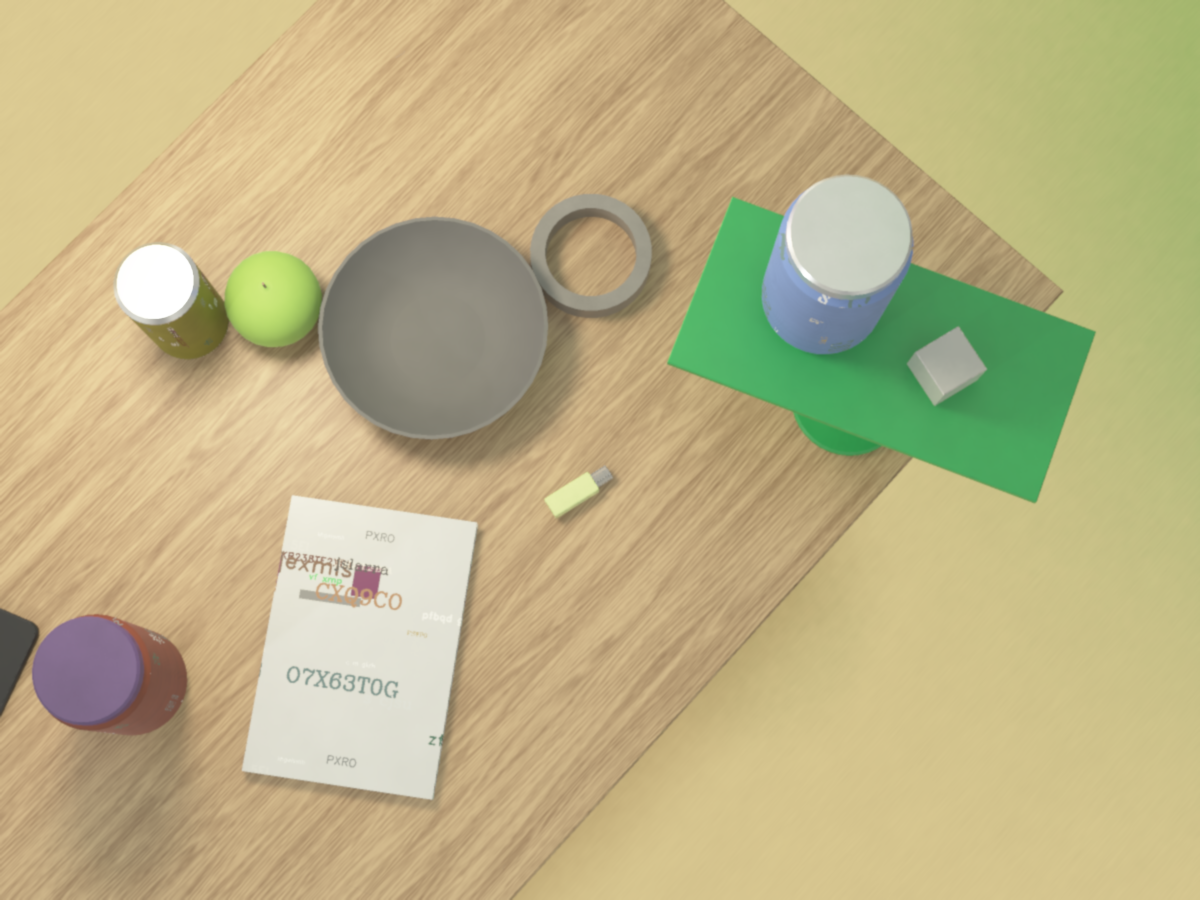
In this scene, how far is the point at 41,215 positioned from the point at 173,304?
3.406ft

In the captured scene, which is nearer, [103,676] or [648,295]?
[103,676]

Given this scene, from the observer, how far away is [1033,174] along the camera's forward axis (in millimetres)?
2331

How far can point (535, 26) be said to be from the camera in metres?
1.551

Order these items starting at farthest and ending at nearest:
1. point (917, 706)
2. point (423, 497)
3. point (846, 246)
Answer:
1. point (917, 706)
2. point (423, 497)
3. point (846, 246)

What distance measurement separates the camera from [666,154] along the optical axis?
5.019 feet

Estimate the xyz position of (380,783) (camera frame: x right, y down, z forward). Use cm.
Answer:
(-17.3, 26.3, 142.0)

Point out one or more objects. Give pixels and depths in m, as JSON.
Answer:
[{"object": "bowl", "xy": [433, 327], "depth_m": 1.497}, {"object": "book", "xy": [361, 647], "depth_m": 1.440}]

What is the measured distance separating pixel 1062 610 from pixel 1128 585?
8.9 centimetres

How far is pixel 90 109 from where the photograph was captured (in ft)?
7.700

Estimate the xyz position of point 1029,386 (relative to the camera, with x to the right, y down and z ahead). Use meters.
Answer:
(0.312, -0.046, 1.305)

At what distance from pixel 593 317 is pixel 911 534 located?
0.868 metres

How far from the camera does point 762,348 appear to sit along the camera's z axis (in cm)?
131.0

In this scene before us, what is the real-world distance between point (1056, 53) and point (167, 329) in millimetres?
1411

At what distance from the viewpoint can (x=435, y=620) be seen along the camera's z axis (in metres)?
1.444

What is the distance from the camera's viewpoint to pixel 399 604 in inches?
56.96

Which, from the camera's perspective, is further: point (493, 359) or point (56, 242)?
point (56, 242)

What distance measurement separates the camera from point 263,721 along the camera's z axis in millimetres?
1429
